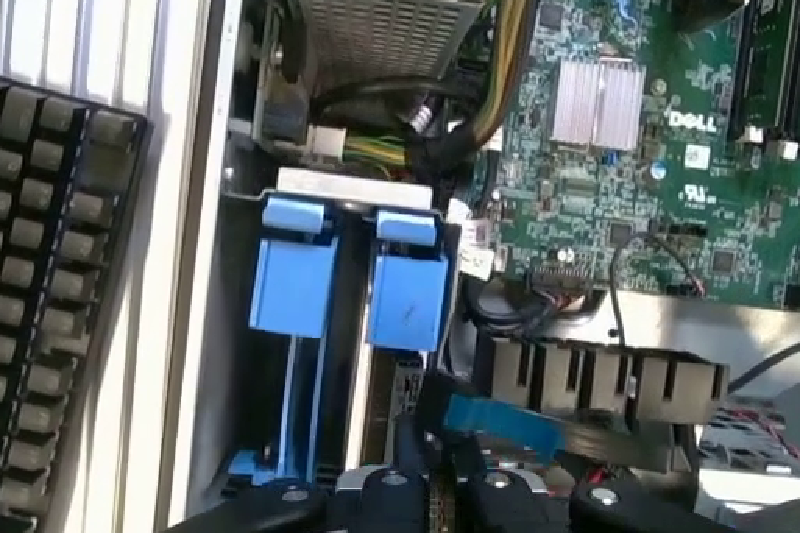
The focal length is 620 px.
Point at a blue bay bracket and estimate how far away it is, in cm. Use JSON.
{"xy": [409, 278], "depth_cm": 17.8}
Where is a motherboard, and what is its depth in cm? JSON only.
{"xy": [735, 144], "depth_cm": 32.3}
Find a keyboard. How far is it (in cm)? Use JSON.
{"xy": [14, 176], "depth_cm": 29.1}
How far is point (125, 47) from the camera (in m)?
0.326
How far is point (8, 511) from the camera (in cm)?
30.2
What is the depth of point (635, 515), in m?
0.094
